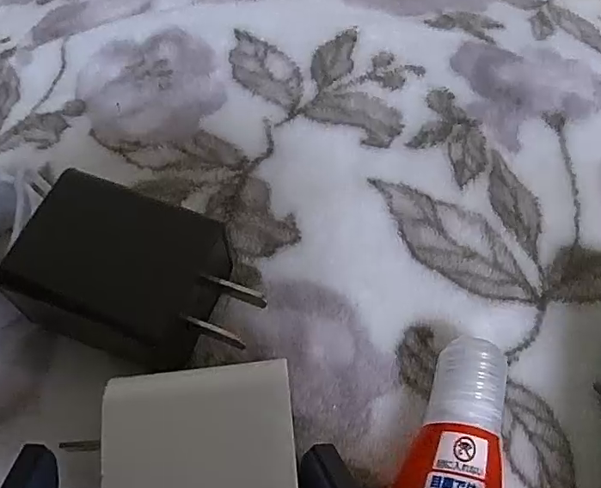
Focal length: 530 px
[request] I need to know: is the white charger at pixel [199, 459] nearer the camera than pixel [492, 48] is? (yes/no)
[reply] yes
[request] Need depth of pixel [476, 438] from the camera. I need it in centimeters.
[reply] Around 10.7 centimeters.
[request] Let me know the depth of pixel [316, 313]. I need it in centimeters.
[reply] Pixel [316, 313] sits about 14.5 centimeters away.
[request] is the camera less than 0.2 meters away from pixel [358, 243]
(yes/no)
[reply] yes
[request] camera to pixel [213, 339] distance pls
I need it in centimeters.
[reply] Somewhere near 14.1 centimeters.
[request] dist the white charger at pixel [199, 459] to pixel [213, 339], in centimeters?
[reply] roughly 4.6 centimeters
